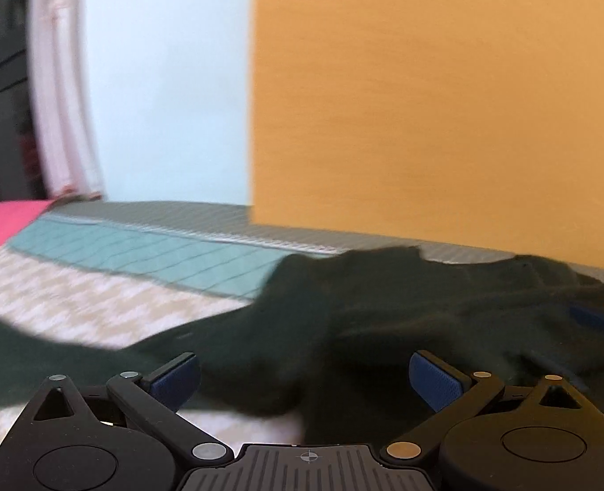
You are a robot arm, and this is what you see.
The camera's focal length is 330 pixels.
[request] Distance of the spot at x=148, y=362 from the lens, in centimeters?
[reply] 21.1
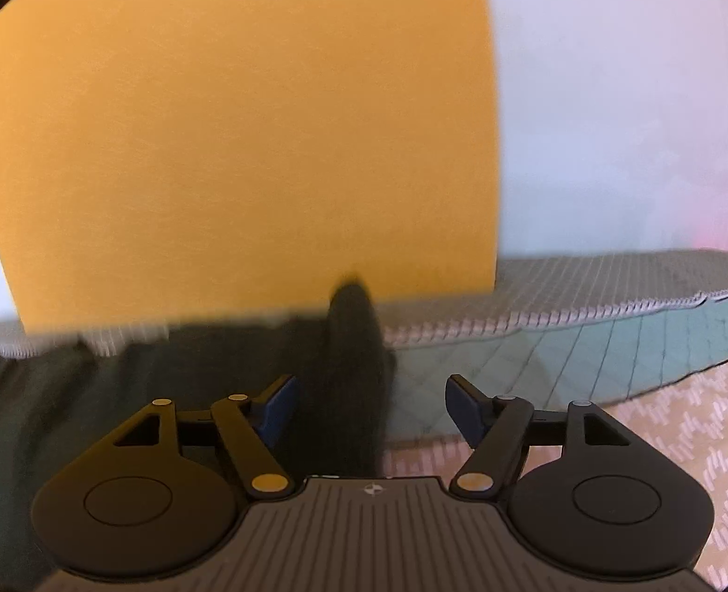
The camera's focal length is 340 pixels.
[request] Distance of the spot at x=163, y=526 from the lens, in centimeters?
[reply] 3.8
